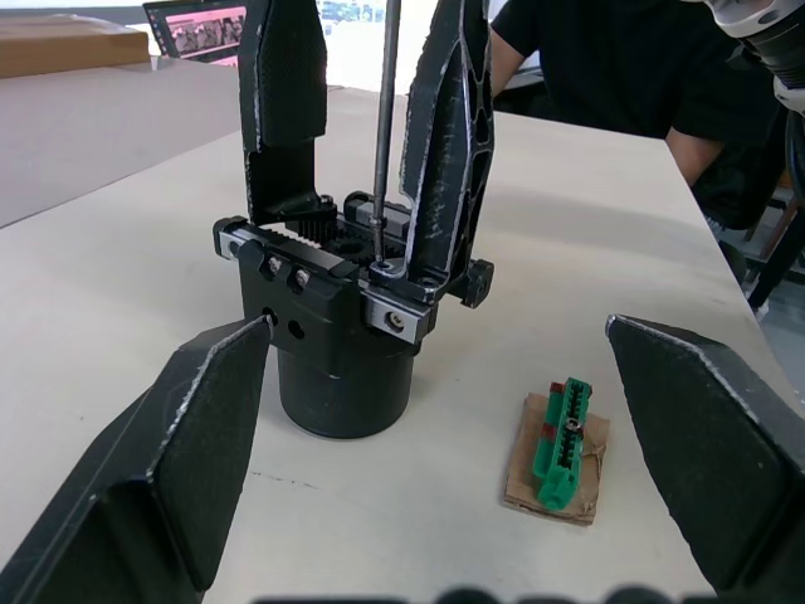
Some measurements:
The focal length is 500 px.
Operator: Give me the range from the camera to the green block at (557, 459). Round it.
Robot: Maybe 0.15 meters.
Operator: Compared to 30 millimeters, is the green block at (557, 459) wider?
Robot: no
